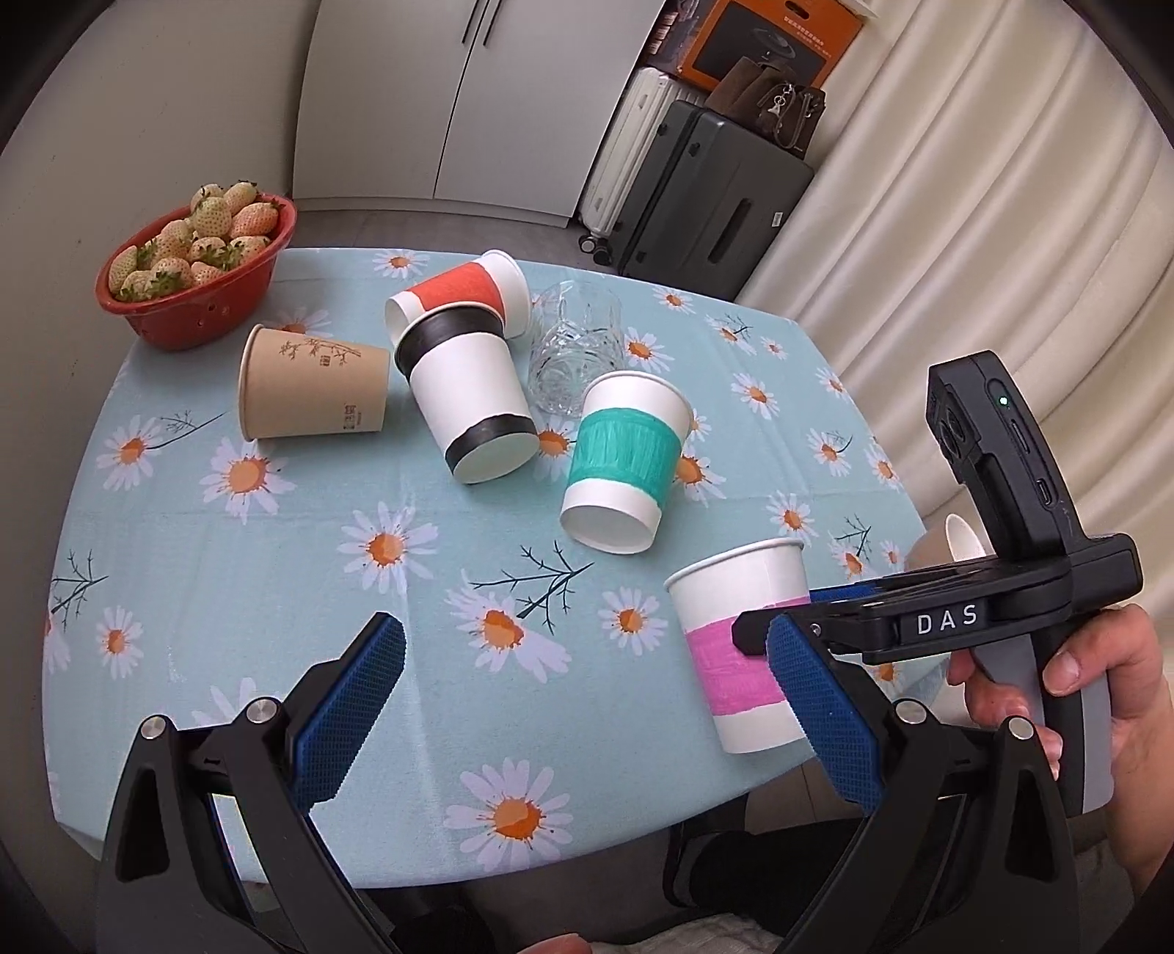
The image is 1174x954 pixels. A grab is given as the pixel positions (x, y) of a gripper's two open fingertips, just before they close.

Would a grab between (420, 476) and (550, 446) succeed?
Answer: No

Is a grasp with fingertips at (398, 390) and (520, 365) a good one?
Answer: Yes

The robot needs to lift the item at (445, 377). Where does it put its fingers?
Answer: [[404, 405], [529, 387]]

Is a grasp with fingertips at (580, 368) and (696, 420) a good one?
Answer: No

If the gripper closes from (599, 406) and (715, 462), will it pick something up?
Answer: No

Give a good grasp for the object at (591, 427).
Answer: [[558, 435], [685, 489]]

